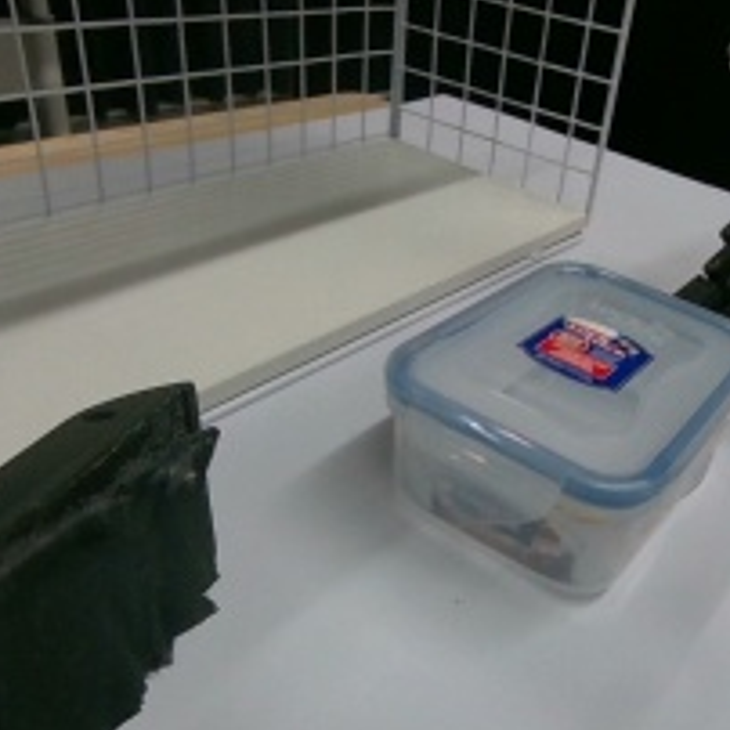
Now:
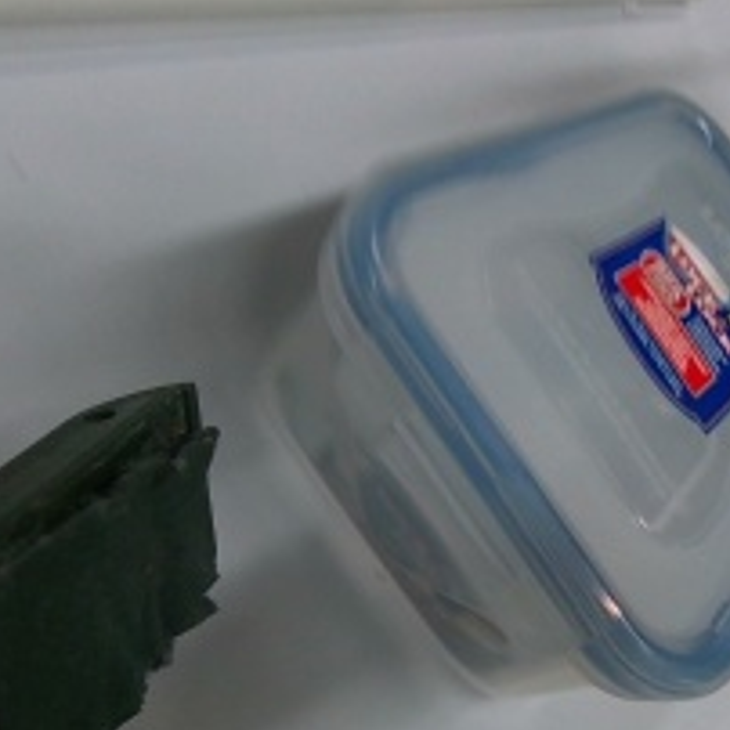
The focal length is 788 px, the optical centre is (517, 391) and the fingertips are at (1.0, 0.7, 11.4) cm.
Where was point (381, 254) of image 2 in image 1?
[402, 377]
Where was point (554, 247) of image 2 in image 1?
[497, 347]
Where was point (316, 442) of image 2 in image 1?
[429, 499]
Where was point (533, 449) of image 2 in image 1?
[500, 423]
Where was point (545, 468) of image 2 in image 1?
[513, 422]
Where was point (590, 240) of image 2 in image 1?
[517, 338]
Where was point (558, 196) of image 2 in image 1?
[491, 326]
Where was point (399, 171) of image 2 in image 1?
[404, 347]
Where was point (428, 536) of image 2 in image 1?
[479, 491]
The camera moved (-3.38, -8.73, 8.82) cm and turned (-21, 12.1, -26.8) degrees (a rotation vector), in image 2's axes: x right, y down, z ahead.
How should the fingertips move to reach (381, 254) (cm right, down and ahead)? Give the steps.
Match in image 1: (402, 377)
Lens distortion: small
Without the rotation = (402, 377) rotated by (21, -12.1, 26.8) degrees = (305, -30)
Parallax in y = -30 − 254 = -284 px
Pixels from centre = -30 − 391 = -421 px
Depth = (focal length × move down − pixels from centre × move ahead) / parallax = (788 × (-8.73) − (-421) × 8.82) / (-284) = (-6879.24 − (-3713.22)) / (-284) = -3166.02 / (-284) = 11.1 cm
Right of the camera = (x − centre x) × depth / focal length = (381 − 517) × 11.1 / 788 = -1.9 cm
Down from the camera = (y − centre y) × depth / focal length = (254 − 391) × 11.1 / 788 = -1.9 cm
Offset = (right, down, depth) − fingertips = (-1.9, -1.9, 11.1) − (1.0, 0.7, 11.4) = (-2.9, -2.6, -0.3) cm
Would closing now pinch that exact spot? no
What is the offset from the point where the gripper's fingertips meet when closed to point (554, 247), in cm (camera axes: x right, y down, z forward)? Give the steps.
Match in image 1: (497, 347)
Lens distortion: small
Without the rotation = (497, 347) rotated by (21, -12.1, 26.8) degrees = (419, -5)
Parallax in y = -5 − 247 = -252 px
Pixels from centre = -5 − 391 = -396 px
Depth = (focal length × move down − pixels from centre × move ahead) / parallax = (788 × (-8.73) − (-396) × 8.82) / (-252) = (-6879.24 − (-3492.72)) / (-252) = -3386.52 / (-252) = 13.4 cm
Right of the camera = (x − centre x) × depth / focal length = (554 − 517) × 13.4 / 788 = 0.6 cm
Down from the camera = (y − centre y) × depth / focal length = (247 − 391) × 13.4 / 788 = -2.4 cm
Offset = (right, down, depth) − fingertips = (0.6, -2.4, 13.4) − (1.0, 0.7, 11.4) = (-0.4, -3.1, 2.0) cm
Would closing now pinch that exact spot? no
